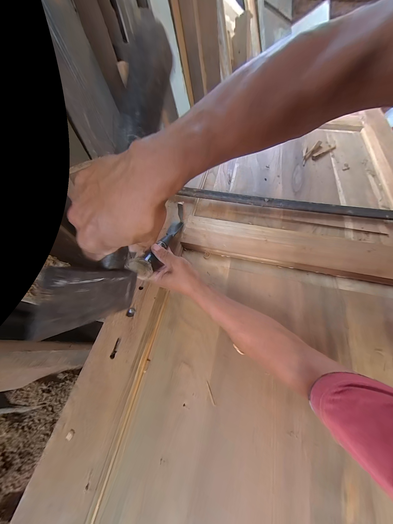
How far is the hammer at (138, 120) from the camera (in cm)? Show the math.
Opposite edges: (161, 22), (41, 340)
Actual span across the view ≈ 40.5 cm
Span in pixels = sqrt((161 - 41)^2 + (340 - 22)^2) = 340 px
Focal length ≈ 170 px
Distance from the camera = focal length * actual span / span in pixels = 170 * 40.5 / 340 = 20.2 cm
